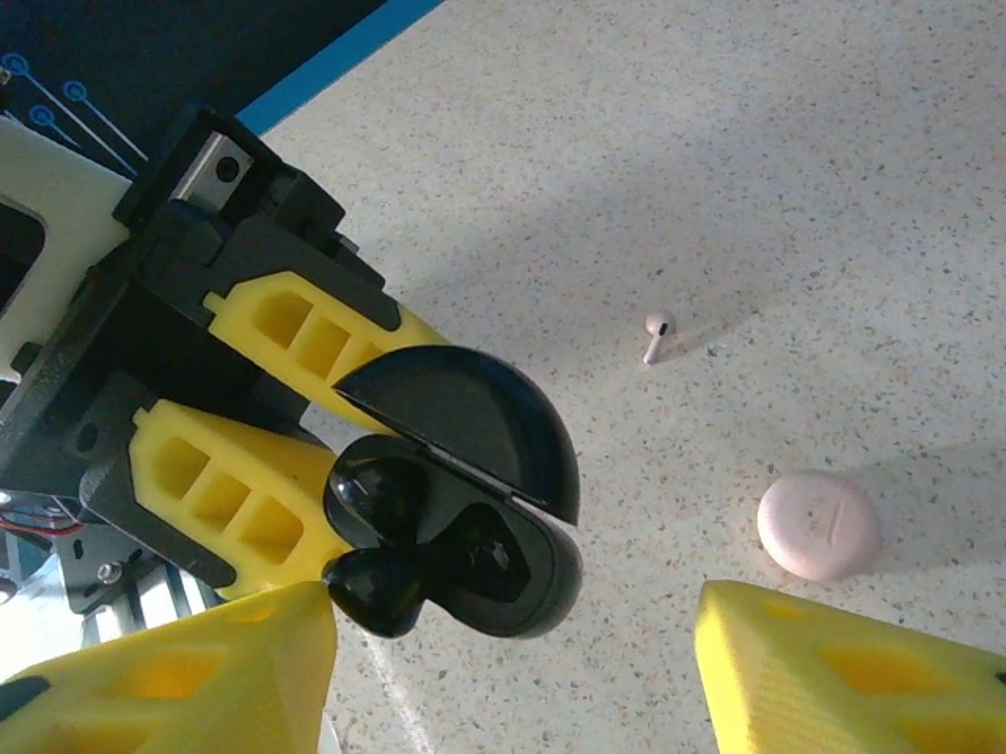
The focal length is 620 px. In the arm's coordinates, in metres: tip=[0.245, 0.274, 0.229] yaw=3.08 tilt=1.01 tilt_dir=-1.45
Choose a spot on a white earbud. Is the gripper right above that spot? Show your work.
White earbud: at (662, 322)
Spot straight below the gripper: (519, 614)
Offset right in the picture ~ 0.030 m
Offset up in the picture ~ 0.183 m
Picture right, in the arm's axes = (cos(yaw), sin(yaw)) = (cos(3.08), sin(3.08)) = (-0.998, 0.062)
Picture up, in the arm's axes = (-sin(yaw), cos(yaw)) = (-0.062, -0.998)
Move = offset right * picture right + offset up * picture up = 0.030 * (-0.998, 0.062) + 0.183 * (-0.062, -0.998) = (-0.041, -0.181) m
Goal = tip + move = (0.245, 0.274) + (-0.041, -0.181) = (0.204, 0.093) m
Length of the move = sqrt((-0.041)**2 + (-0.181)**2) = 0.186 m
Lined up (within 0.02 m)? 0.186 >= 0.02, so no
